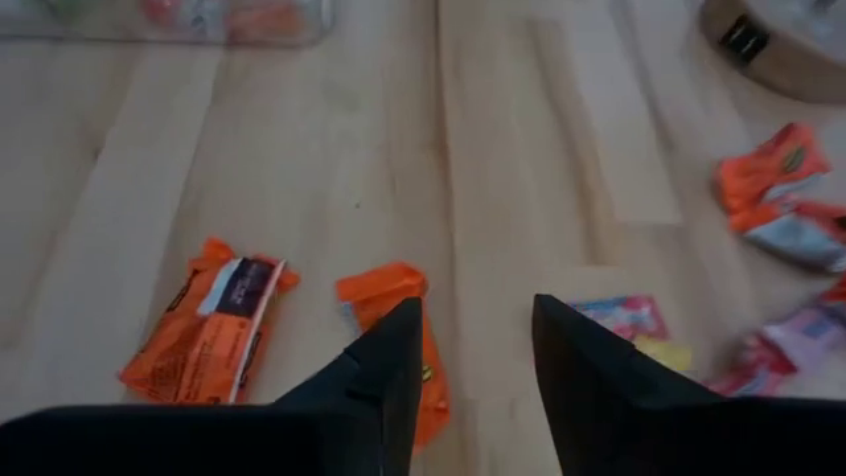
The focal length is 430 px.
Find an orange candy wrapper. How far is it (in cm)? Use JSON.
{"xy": [192, 368], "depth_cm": 16.1}
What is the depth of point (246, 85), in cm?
25.5
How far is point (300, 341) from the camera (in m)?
0.19
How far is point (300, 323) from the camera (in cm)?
19.2
